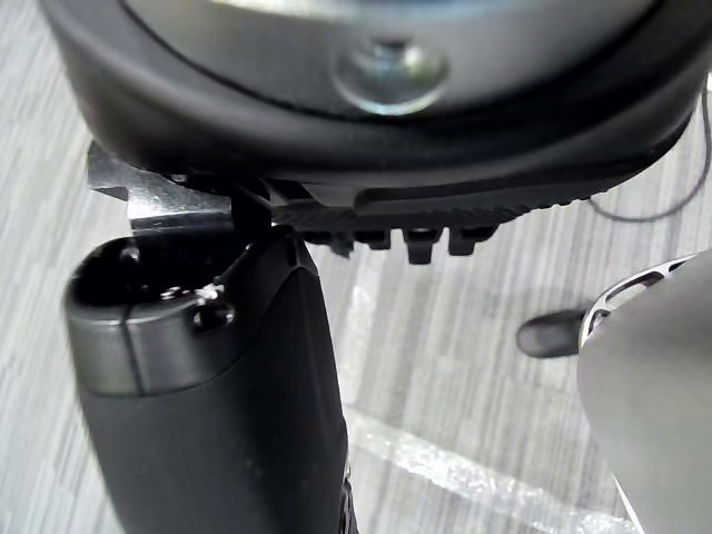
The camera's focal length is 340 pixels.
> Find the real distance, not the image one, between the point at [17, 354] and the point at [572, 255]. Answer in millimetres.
Approximately 1322 mm.
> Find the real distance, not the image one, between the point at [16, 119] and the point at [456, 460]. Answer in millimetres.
Approximately 1598 mm.
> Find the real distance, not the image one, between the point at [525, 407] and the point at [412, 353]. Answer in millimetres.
Approximately 202 mm.
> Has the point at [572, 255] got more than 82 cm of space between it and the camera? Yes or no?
No.
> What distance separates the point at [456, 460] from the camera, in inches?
Approximately 22.3 in.
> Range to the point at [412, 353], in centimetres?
Approximately 61.6 cm.
